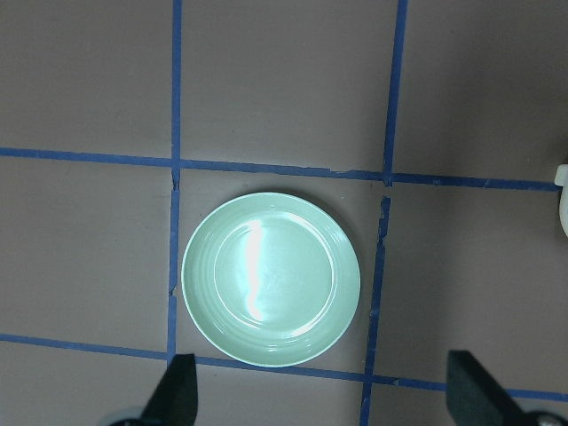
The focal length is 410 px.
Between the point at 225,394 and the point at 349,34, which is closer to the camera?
the point at 349,34

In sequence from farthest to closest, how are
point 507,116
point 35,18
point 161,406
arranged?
point 35,18 > point 507,116 > point 161,406

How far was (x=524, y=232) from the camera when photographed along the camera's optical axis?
1.483ft

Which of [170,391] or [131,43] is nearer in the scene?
[170,391]

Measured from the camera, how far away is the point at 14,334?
0.532 meters

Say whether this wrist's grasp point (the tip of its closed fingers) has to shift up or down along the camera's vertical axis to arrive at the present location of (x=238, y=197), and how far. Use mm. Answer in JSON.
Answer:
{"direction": "up", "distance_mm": 76}

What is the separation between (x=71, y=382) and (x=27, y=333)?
3.37 inches

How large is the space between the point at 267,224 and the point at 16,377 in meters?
0.401

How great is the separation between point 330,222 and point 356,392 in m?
0.214

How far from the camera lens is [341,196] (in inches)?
18.32

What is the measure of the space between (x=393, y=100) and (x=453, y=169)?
10.0 cm

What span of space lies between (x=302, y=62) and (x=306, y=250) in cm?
21.0

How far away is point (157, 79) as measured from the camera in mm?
465

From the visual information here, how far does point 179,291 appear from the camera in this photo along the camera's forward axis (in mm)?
501

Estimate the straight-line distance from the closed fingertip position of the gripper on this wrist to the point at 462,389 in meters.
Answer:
0.052

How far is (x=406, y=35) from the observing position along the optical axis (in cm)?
43.3

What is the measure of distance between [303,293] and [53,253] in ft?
1.031

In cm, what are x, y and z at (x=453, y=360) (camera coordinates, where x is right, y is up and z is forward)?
(5.7, -5.1, 14.2)

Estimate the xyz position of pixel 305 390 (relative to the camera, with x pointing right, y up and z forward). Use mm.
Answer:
(22, -219, 504)

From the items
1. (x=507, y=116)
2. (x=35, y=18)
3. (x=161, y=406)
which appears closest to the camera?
(x=161, y=406)

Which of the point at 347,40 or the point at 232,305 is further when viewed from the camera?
the point at 232,305

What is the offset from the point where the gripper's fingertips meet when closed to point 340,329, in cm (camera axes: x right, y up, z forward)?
(4.9, -7.7, 31.3)

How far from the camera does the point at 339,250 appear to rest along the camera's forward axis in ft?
1.529

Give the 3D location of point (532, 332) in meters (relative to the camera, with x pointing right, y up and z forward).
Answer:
(0.279, -0.137, 0.468)

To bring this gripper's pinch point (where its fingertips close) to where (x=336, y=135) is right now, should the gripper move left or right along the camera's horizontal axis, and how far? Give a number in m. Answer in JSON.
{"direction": "right", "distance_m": 0.042}

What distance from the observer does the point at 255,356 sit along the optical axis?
489 millimetres

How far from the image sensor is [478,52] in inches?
16.87
